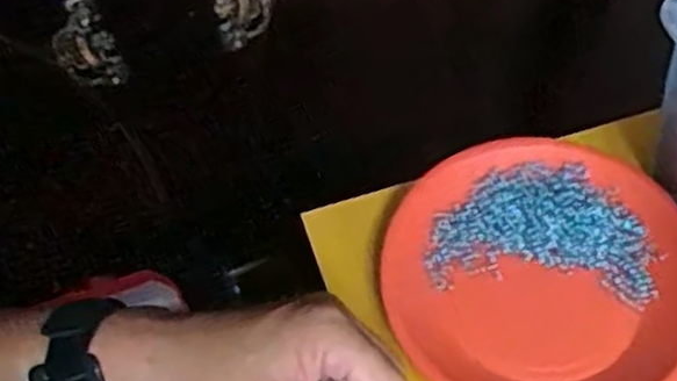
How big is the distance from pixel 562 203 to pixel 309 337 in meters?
0.226

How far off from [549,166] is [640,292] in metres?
0.101

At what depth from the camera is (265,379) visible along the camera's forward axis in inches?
15.64

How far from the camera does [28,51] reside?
1.917 feet

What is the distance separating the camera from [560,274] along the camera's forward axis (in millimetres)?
529

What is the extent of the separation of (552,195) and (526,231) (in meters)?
0.031

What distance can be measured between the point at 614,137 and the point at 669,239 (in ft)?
0.344

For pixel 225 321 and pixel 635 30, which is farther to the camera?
pixel 635 30

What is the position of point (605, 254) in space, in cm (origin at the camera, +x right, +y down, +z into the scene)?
(17.1, 4.1, 52.9)

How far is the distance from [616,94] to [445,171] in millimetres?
322

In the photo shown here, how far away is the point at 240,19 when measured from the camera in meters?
0.636

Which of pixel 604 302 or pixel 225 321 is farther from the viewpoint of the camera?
pixel 604 302

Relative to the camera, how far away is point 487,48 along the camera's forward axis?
76.6 centimetres

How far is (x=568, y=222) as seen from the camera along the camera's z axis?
537mm

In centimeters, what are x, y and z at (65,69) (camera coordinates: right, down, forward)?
(-19.4, -8.6, 61.2)

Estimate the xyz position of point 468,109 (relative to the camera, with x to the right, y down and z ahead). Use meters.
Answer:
(0.126, -0.077, 0.811)

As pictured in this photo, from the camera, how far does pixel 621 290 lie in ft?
1.704

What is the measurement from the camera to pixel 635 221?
0.533m

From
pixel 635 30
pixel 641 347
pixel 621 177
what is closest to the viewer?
pixel 641 347

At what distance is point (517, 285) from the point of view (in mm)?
529

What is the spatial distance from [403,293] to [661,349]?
0.157 m

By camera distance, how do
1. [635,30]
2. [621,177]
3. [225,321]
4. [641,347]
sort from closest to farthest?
[225,321] → [641,347] → [621,177] → [635,30]
